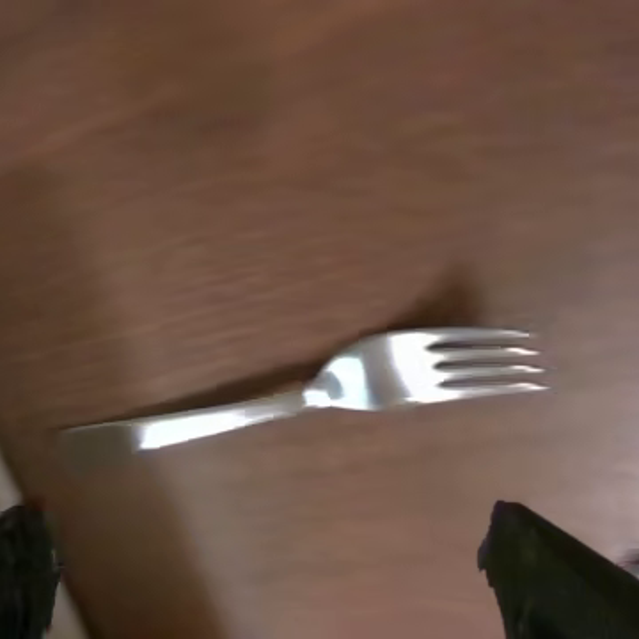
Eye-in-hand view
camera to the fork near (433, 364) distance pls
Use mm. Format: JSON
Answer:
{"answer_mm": 191}
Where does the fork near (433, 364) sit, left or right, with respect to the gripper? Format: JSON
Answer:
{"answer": "right"}
